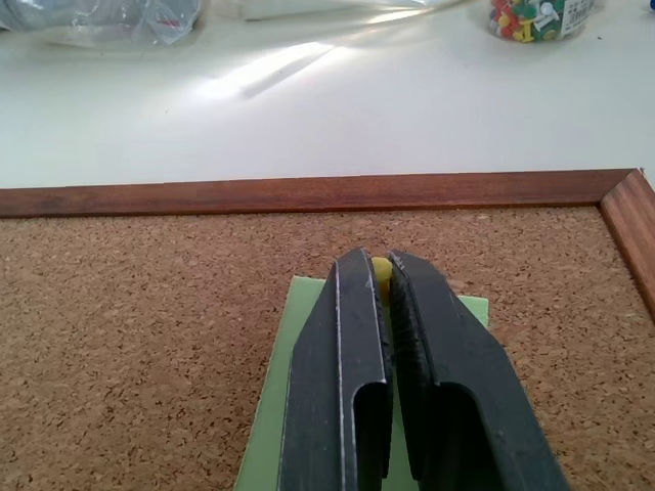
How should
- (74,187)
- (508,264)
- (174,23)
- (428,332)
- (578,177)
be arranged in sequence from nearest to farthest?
(428,332) → (508,264) → (578,177) → (74,187) → (174,23)

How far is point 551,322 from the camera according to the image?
0.113m

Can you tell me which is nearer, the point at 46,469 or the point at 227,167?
the point at 46,469

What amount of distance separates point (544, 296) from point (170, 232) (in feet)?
0.427

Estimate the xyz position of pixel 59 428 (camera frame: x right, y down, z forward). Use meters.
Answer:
(-0.070, 0.050, 0.106)

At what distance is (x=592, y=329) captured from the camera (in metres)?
0.110

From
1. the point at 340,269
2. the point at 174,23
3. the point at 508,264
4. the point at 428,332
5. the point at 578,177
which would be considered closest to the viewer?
the point at 428,332

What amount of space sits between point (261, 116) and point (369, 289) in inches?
6.89

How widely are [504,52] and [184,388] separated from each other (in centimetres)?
25.8

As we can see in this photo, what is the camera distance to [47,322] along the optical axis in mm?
130

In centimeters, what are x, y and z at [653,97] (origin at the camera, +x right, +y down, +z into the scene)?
(16.5, -7.2, 19.8)

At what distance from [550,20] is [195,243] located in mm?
241

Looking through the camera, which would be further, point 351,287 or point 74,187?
point 74,187

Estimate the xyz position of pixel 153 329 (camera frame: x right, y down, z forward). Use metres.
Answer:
(-0.053, 0.027, 0.124)

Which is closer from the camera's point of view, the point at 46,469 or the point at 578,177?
the point at 46,469

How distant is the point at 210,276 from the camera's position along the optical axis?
5.35 inches

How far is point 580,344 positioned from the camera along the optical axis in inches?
4.23

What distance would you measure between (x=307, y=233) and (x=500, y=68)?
6.83 inches

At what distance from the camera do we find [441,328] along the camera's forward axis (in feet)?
0.214

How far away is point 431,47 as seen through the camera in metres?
0.263

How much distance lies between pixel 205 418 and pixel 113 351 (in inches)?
1.52

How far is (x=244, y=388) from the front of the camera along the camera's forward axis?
0.108 m

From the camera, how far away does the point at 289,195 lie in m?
0.157
